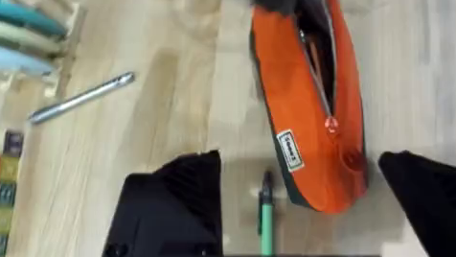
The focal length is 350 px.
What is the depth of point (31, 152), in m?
0.427
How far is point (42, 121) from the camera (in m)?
0.430
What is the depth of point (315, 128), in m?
0.280
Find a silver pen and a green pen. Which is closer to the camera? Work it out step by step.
Silver pen: at (81, 99), depth ≈ 42.0 cm
Green pen: at (265, 221), depth ≈ 34.8 cm
Compare the depths: 34.8 < 42.0
Closer to the camera: green pen
